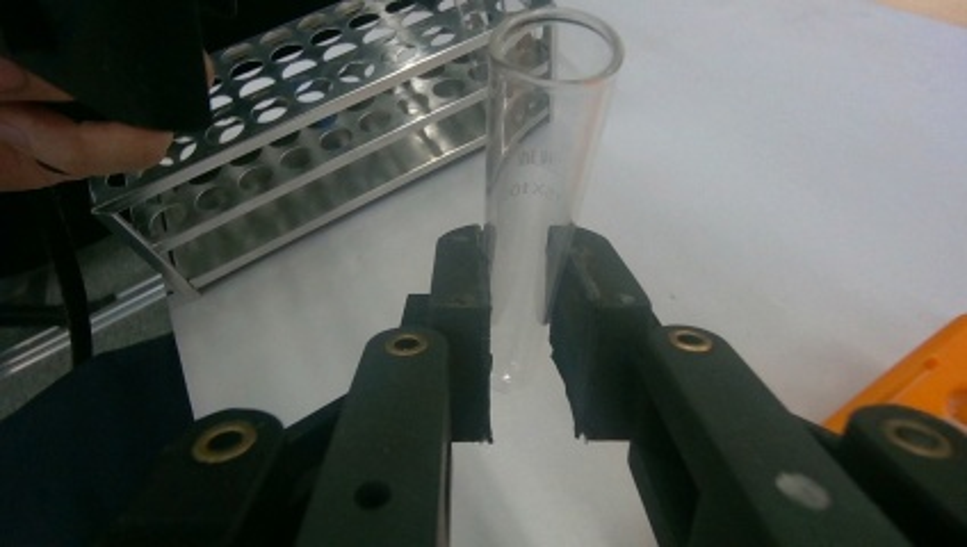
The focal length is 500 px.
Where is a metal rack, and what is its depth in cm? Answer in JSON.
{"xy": [350, 90], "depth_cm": 24.0}
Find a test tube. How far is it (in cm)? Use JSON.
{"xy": [555, 51], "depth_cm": 6.6}
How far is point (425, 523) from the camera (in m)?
0.045
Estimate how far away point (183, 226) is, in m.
0.242
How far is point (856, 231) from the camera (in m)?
0.234
